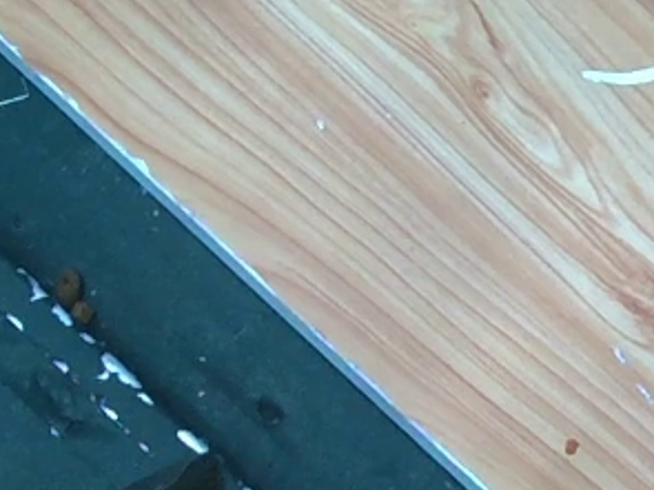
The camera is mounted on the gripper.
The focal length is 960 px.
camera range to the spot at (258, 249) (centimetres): 23.3
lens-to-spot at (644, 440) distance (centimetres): 21.3
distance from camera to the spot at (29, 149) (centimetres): 25.0
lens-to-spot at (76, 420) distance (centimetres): 22.2
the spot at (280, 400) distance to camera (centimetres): 22.8
